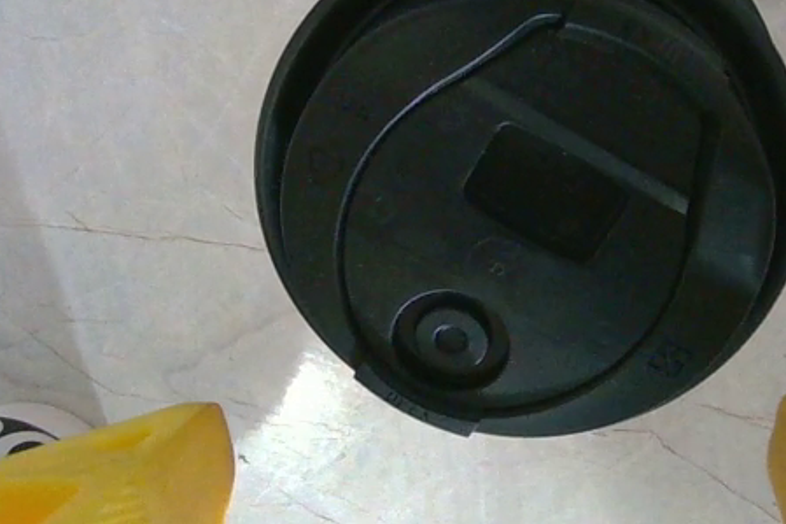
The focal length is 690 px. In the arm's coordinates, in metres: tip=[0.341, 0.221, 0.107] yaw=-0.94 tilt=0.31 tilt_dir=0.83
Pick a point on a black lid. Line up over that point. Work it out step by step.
Black lid: at (533, 169)
Going straight down, the gripper lands at: (504, 386)
Offset right in the picture ≈ 0.005 m
Offset up in the picture ≈ 0.035 m
Picture right, in the arm's axes = (cos(yaw), sin(yaw)) = (cos(-0.94), sin(-0.94)) = (0.590, -0.808)
Picture up, in the arm's axes = (-sin(yaw), cos(yaw)) = (0.808, 0.590)
Move = offset right × picture right + offset up × picture up = 0.005 × (0.590, -0.808) + 0.035 × (0.808, 0.590) = (0.031, 0.017) m
Goal = tip + move = (0.341, 0.221) + (0.031, 0.017) = (0.372, 0.238) m
Length of the move = √(0.031² + 0.017²) = 0.035 m
Lined up to begin with (within 0.02 m)? 0.035 ≥ 0.02, so no
